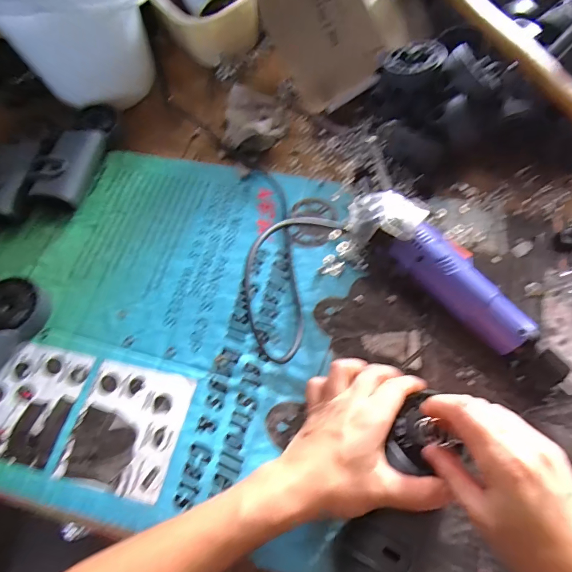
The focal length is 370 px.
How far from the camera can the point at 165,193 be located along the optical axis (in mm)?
455

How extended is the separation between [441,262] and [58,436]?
1.269 feet

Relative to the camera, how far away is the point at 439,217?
0.416 m

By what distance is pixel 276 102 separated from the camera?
1.620ft

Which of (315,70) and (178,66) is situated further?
(178,66)

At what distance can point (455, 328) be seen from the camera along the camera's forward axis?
0.358 meters

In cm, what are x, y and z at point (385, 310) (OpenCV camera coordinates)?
(10.2, 2.4, 37.1)

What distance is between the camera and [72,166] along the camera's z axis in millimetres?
431

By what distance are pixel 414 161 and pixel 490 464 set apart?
1.088 ft

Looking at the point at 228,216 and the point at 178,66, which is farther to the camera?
the point at 178,66

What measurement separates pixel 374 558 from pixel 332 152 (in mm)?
414

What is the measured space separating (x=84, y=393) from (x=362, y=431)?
265 millimetres

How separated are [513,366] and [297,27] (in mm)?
472

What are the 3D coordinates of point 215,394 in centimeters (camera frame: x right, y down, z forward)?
(-6.6, 10.2, 35.4)

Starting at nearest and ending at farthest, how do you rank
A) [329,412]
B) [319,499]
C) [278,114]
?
[319,499]
[329,412]
[278,114]

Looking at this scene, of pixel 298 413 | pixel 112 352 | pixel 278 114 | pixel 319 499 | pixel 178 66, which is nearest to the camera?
pixel 319 499

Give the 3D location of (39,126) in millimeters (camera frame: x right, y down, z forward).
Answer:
(-321, -210, 483)

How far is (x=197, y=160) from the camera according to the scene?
472 mm

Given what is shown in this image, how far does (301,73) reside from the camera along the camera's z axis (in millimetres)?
487

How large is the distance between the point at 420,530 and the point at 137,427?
0.249 meters

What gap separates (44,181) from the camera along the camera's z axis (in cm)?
42.8

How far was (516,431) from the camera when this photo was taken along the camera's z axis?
240 millimetres
